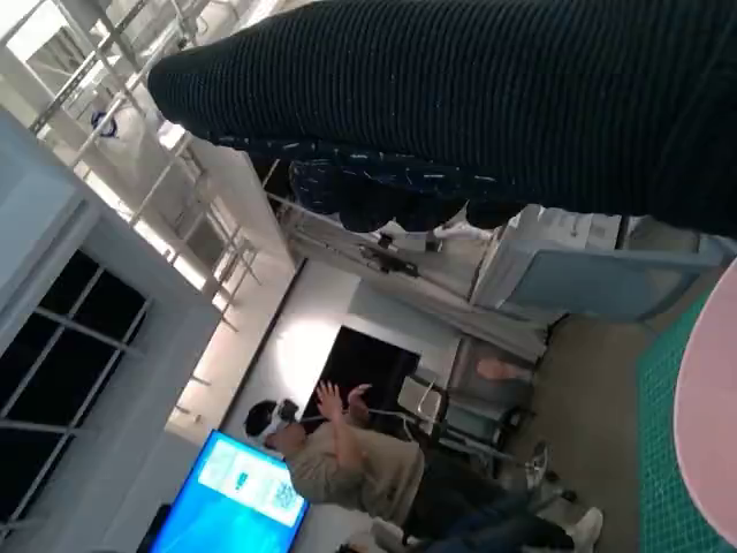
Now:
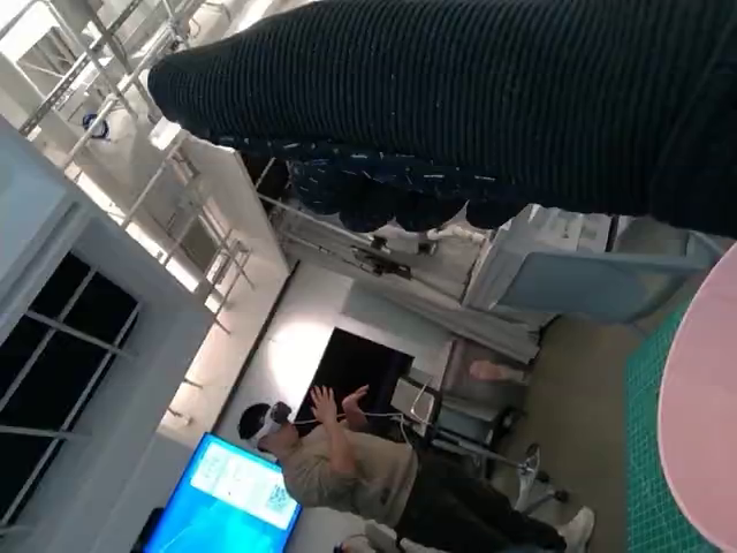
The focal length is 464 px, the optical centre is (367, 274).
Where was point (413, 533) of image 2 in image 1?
[420, 532]
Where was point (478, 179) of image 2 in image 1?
on the gripper
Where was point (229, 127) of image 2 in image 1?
on the gripper
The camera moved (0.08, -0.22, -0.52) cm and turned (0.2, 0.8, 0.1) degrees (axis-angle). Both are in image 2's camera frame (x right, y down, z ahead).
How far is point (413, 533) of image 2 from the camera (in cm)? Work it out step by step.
Same point in image 1: (420, 532)
Lens distortion: small
Corrected for the turn = (420, 532) rotated by (-0.2, -0.8, -0.1) degrees = (414, 534)
Parallax in x = 414 - 413 = 1 px, too small to triangulate
Depth by eye ~ 168.6 cm
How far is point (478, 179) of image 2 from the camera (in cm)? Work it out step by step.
Same point in image 1: it moves with the camera, so can't triangulate
Depth by eye ~ 7.4 cm
